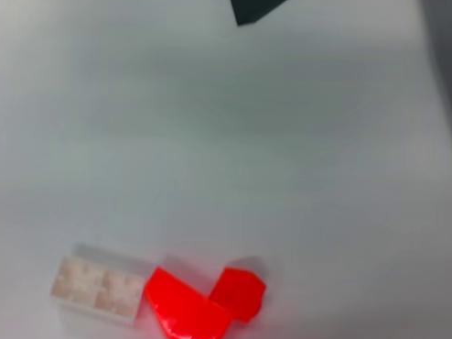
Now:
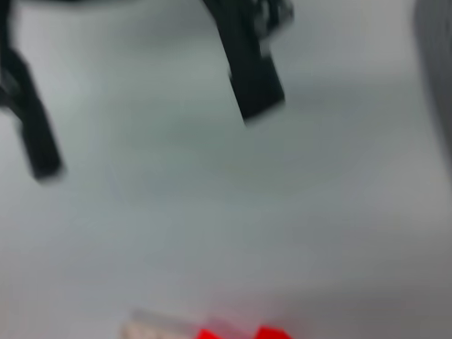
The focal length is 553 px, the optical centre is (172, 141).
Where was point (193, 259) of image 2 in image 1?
[151, 190]
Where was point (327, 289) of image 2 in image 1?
[304, 228]
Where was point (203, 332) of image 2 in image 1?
[158, 271]
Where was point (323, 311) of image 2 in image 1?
[298, 253]
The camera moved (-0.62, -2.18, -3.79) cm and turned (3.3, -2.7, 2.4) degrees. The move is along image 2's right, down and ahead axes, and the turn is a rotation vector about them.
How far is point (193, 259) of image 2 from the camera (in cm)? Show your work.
Match in image 1: (151, 190)
Lens distortion: small
Without the rotation = (151, 190) rotated by (-3.3, 2.7, -2.4) degrees = (180, 223)
Shift in y = 223 − 259 = -36 px
Pixels from centre = 223 − 141 = 82 px
Depth = (focal length × move down − pixels from centre × move ahead) / shift = (553 × (-2.18) − 82 × (-3.79)) / (-36) = (-1205.54 − (-310.78)) / (-36) = -894.76 / (-36) = 24.9 cm
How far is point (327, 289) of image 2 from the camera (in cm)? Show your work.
Match in image 1: (304, 228)
Lens distortion: small
Without the rotation = (304, 228) rotated by (-3.3, 2.7, -2.4) degrees = (338, 256)
Shift in y = 256 − 289 = -33 px
Pixels from centre = 256 − 141 = 115 px
Depth = (focal length × move down − pixels from centre × move ahead) / shift = (553 × (-2.18) − 115 × (-3.79)) / (-33) = (-1205.54 − (-435.85)) / (-33) = -769.69 / (-33) = 23.3 cm
